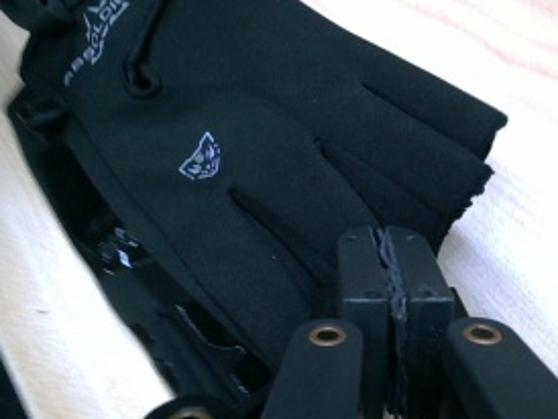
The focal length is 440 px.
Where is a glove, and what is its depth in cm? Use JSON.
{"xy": [206, 70], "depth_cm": 17.4}
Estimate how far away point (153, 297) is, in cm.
15.2
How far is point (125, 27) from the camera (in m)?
0.176
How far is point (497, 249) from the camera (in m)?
0.157
